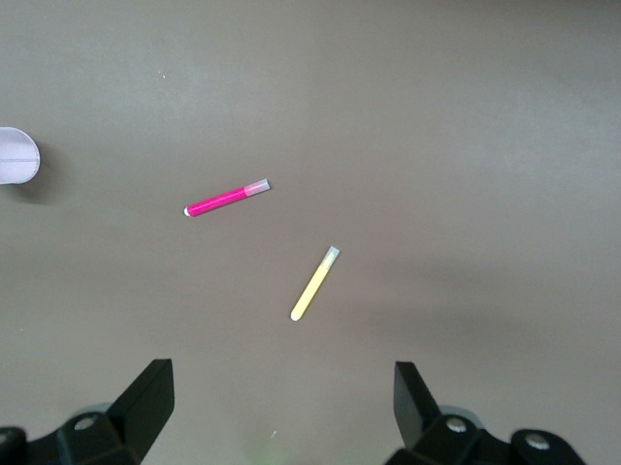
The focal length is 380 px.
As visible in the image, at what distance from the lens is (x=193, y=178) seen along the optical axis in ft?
1.842

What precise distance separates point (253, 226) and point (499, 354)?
44.9 centimetres

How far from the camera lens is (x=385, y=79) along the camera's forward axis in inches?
20.93

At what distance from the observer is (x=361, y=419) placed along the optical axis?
639 mm

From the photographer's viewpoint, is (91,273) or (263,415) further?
(263,415)

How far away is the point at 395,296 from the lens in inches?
23.39

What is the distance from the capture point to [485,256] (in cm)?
58.0

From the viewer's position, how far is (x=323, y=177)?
559 mm

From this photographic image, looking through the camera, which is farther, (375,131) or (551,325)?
(551,325)

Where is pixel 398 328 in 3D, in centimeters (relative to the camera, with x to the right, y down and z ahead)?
(13.8, 15.3, 60.5)

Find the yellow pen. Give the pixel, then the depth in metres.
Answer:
[315,284], 0.585 metres

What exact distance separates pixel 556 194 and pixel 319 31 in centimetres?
42.3

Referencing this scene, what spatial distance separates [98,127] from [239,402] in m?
0.490

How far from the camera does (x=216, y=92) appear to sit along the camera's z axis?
1.762 ft

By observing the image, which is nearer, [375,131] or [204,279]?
[375,131]

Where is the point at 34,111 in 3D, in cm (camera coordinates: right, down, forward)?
(-40.7, -17.9, 54.4)

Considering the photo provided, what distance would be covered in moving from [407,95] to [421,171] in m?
0.112

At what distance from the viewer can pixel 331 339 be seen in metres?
0.610
